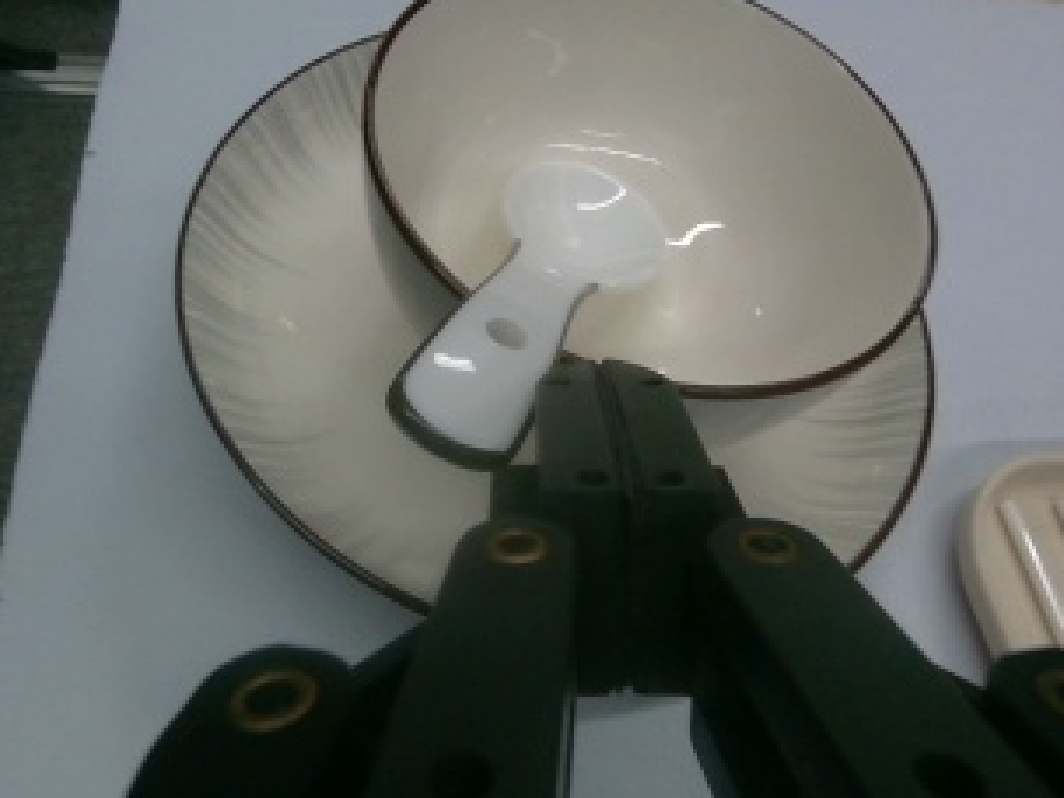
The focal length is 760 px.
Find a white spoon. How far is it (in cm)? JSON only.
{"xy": [589, 232], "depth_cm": 17.9}
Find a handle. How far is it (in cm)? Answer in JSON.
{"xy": [460, 400], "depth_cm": 10.3}
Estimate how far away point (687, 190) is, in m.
0.20
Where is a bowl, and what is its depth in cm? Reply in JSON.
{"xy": [603, 64], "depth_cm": 18.5}
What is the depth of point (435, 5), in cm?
15.5
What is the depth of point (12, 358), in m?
0.88
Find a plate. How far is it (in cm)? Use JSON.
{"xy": [309, 299], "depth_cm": 19.6}
